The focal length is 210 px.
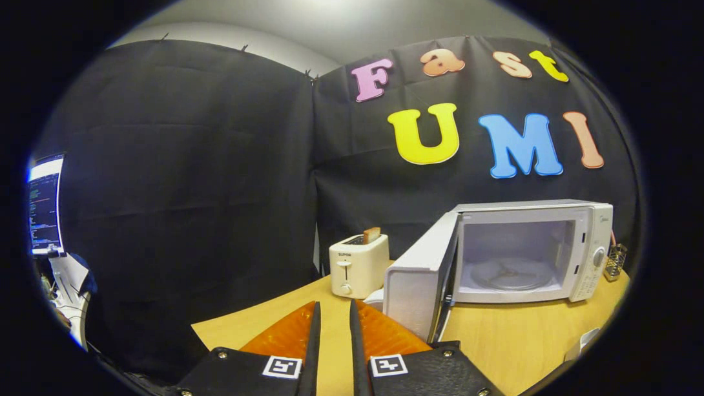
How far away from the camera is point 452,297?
0.41 metres

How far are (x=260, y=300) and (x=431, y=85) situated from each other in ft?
4.58

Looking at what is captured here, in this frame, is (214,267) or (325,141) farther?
(325,141)

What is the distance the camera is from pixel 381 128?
0.97m

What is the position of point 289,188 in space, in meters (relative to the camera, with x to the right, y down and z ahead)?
(-0.303, -0.054, 0.992)

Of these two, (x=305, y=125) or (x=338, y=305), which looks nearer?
(x=338, y=305)

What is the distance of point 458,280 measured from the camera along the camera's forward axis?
39.8 centimetres

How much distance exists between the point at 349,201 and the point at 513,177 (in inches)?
30.37

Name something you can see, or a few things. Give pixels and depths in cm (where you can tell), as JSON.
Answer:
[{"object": "monitor", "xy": [44, 205]}, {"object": "wooden table", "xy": [518, 340]}, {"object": "glass turntable", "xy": [511, 272]}, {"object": "white microwave", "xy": [589, 250]}, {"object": "white toaster", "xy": [358, 266], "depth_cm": 51.7}, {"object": "little wire basket", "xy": [615, 261]}]

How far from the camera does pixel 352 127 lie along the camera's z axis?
1054 mm

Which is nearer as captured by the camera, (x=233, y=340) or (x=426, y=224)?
(x=233, y=340)

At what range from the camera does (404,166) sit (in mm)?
912

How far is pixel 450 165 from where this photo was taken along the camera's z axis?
0.80m

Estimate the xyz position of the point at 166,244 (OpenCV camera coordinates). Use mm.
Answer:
(-656, 168, 521)

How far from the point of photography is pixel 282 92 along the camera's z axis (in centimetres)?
100.2

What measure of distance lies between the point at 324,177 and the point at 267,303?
0.79 meters

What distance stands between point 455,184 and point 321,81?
42.64 inches

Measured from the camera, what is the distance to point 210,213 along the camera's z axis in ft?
2.23
